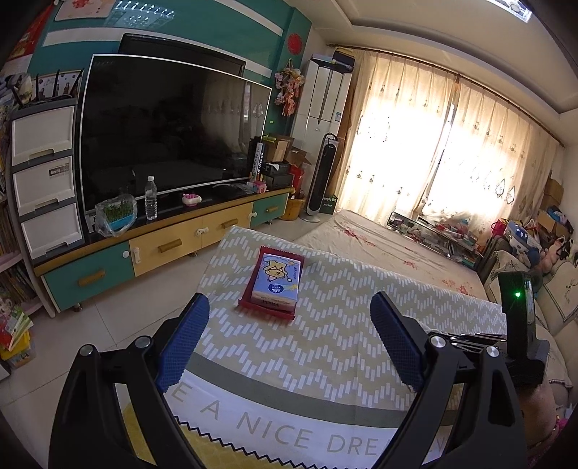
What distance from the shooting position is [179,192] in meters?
1.34

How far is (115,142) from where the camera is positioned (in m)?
0.83

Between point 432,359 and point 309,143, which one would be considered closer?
point 432,359

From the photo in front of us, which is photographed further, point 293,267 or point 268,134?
point 268,134

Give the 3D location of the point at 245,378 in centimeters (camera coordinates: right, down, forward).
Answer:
(-3.8, 12.9, 17.2)

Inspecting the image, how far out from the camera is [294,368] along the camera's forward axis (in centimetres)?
19.3

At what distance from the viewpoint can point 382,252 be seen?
5.499 feet

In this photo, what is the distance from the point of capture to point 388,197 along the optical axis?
2.47 m

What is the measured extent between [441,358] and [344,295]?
0.819ft

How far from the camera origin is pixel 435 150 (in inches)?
78.44

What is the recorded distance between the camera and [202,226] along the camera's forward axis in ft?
4.24

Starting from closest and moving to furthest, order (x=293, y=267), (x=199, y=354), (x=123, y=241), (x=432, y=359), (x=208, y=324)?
(x=432, y=359), (x=199, y=354), (x=208, y=324), (x=293, y=267), (x=123, y=241)

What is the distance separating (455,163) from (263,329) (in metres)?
2.75

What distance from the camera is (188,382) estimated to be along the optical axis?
15.2 centimetres

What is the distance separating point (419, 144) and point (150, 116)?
2604 mm

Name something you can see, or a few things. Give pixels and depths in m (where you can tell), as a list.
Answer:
- tissue pack [276,281]: 0.262 m
- low cabinet [163,245]: 1.083 m
- red wrapper [266,312]: 0.250 m
- television [173,130]: 1.117 m
- clear water bottle [151,198]

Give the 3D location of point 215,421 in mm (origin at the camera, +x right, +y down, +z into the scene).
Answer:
(-58, 149, 126)

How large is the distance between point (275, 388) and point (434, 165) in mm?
2729
